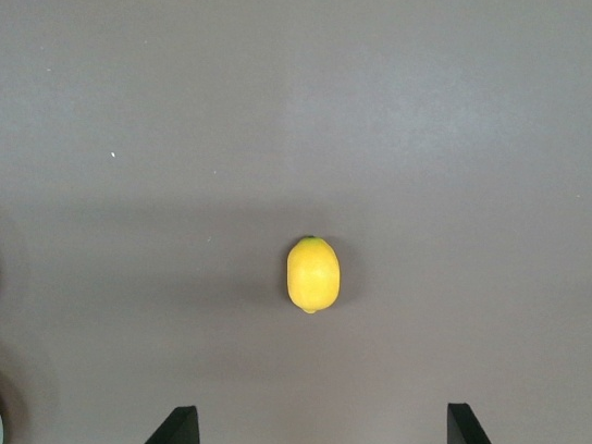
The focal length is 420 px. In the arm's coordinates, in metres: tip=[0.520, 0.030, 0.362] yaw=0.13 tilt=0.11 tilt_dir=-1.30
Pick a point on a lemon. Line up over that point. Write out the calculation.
Lemon: pixel (312, 262)
Going straight down, the gripper lands at: (334, 240)
Offset right in the picture ≈ -0.023 m
Offset up in the picture ≈ -0.015 m
Picture right, in the arm's axes = (cos(yaw), sin(yaw)) = (cos(0.13), sin(0.13)) = (0.992, 0.130)
Picture up, in the arm's axes = (-sin(yaw), cos(yaw)) = (-0.130, 0.992)
Move = offset right × picture right + offset up × picture up = -0.023 × (0.992, 0.130) + (-0.015) × (-0.130, 0.992) = (-0.021, -0.018) m
Goal = tip + move = (0.520, 0.030) + (-0.021, -0.018) = (0.499, 0.012) m
Length of the move = √((-0.021)² + (-0.018)²) = 0.028 m
Lined up before moving (within 0.02 m)? 0.028 ≥ 0.02, so no
